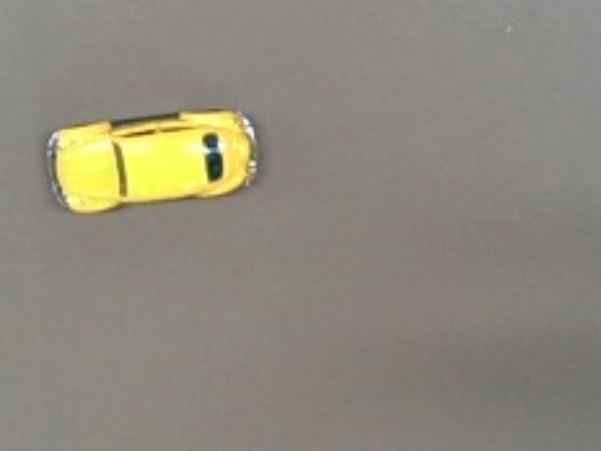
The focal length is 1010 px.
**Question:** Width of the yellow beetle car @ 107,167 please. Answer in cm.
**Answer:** 4.5

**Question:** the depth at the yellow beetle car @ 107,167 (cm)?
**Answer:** 53.0

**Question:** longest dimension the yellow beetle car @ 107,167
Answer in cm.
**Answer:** 11.2

